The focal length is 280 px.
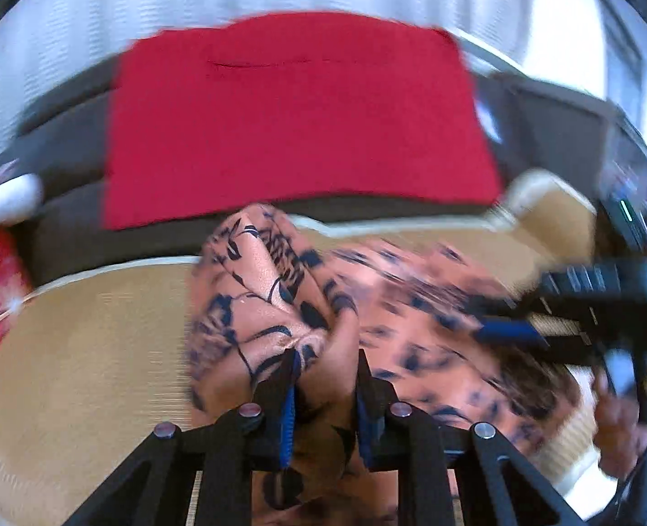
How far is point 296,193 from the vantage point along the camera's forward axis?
1.601 ft

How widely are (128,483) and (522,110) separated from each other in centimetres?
119.2

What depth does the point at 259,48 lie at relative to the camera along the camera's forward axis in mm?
464

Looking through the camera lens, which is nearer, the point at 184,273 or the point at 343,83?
the point at 184,273

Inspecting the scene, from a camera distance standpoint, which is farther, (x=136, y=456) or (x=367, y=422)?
(x=367, y=422)

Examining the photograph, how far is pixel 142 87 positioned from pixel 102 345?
0.51 meters

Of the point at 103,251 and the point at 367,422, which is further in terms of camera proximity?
the point at 103,251

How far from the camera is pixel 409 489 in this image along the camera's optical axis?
46mm

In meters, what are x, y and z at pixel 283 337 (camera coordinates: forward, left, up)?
(0.114, 0.017, -0.031)

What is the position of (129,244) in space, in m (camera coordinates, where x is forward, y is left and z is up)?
(0.436, 0.365, 0.043)

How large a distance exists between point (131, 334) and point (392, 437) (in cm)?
33.4

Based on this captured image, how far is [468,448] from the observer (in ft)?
0.20

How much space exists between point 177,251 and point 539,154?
3.537ft

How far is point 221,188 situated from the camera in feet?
1.51

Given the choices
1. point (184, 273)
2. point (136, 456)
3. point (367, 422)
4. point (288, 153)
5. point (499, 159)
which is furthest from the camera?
point (499, 159)

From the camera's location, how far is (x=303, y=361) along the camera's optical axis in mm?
104

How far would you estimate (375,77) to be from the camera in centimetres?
50.6

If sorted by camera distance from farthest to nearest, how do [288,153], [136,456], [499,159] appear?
[499,159] → [288,153] → [136,456]

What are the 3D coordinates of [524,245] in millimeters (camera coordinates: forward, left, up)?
(494, -438, 46)

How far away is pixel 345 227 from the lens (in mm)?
523

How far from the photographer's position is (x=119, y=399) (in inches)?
8.08

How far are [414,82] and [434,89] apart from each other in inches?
2.18

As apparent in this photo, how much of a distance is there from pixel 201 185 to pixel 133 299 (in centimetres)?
22.9
